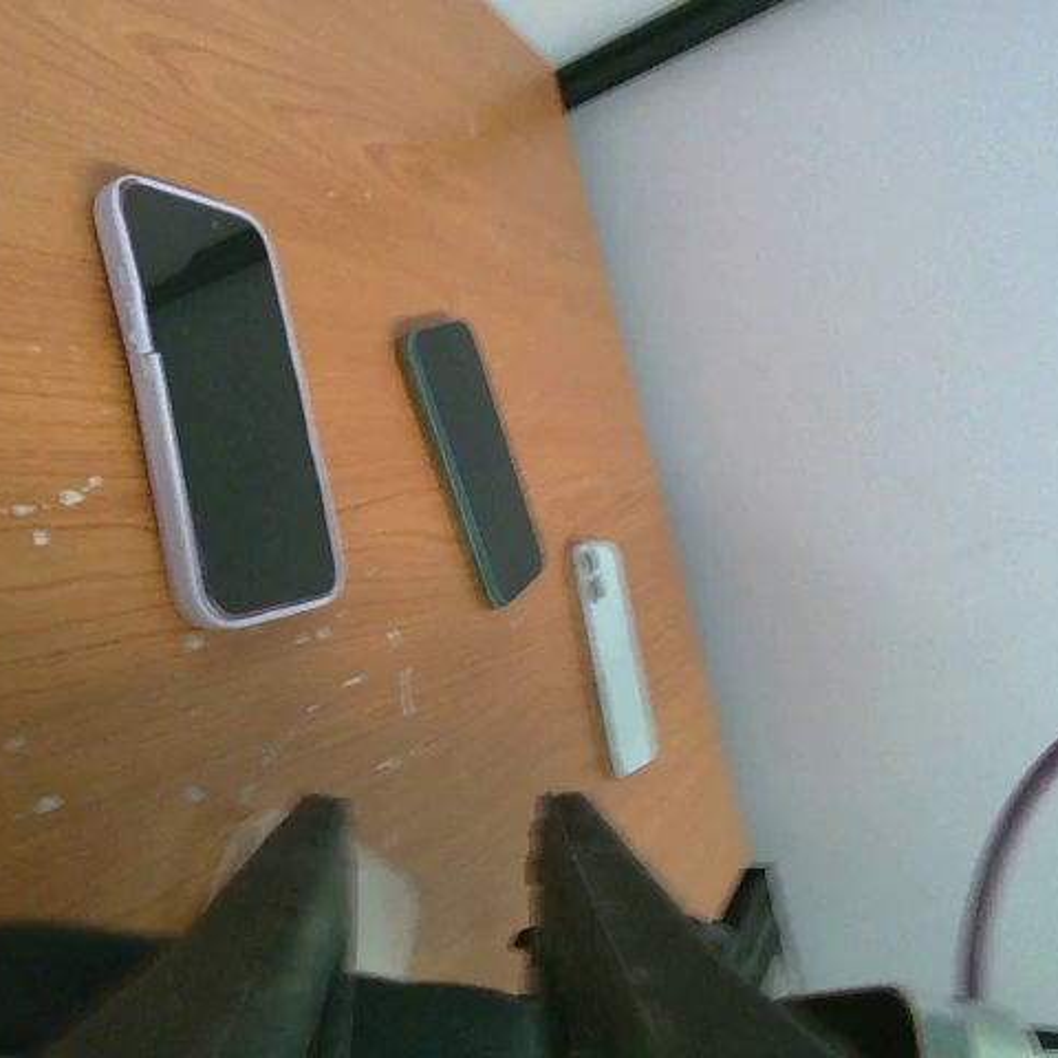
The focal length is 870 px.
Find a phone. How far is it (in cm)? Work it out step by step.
Pixel: (250, 538)
Endpoints: (177, 187), (266, 619)
Apparent span = sqrt((266 - 177)^2 + (619 - 187)^2) = 441 px
Physical span: about 15.4 cm
Distance from the camera = focal length * physical span / apparent span = 870 * 15.4 / 441 = 30.4 cm
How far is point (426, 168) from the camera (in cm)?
49.8
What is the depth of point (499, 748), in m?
0.421
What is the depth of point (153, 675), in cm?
25.9
